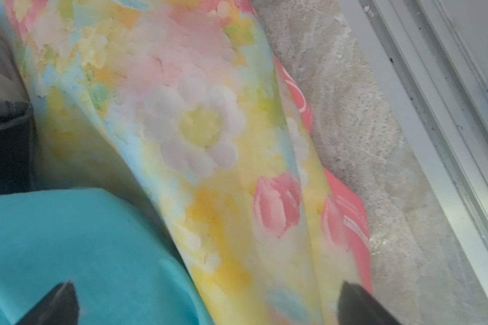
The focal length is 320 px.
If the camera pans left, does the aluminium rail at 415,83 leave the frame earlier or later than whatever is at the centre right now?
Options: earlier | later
earlier

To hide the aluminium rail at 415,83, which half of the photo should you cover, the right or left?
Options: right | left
right

